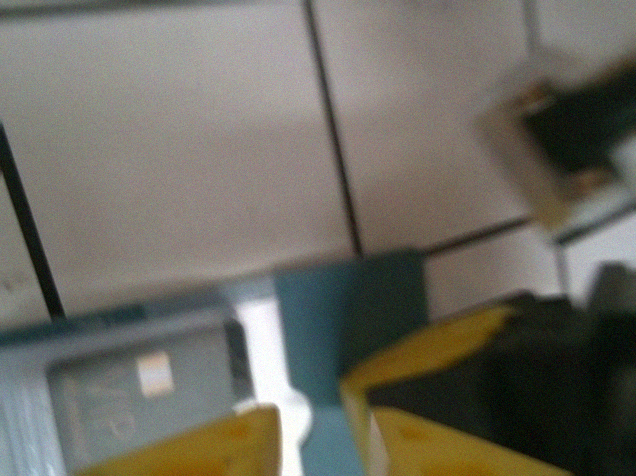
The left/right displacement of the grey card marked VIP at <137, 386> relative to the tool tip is 54 mm left.
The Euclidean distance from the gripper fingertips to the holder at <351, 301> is 84 mm.
